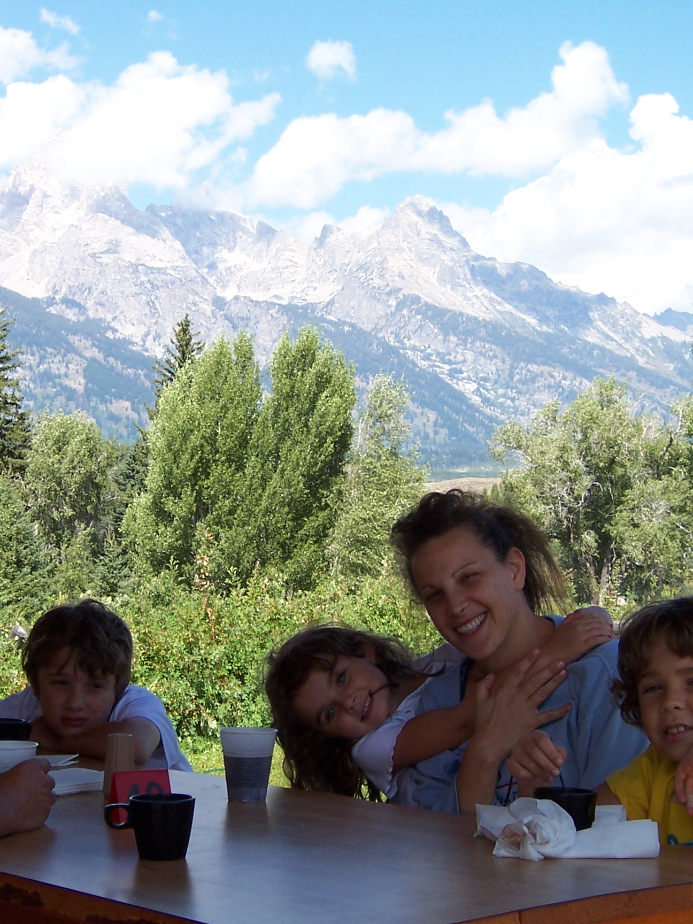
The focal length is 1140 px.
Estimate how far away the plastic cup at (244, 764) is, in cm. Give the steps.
Edges: (248, 727), (248, 802)
Physical size ≈ 11.8 cm
Size in the image = 802 - 727 = 75 px
Depth = focal length × physical size / size in the image = 1140 × 11.8 / 75 = 179.4 cm
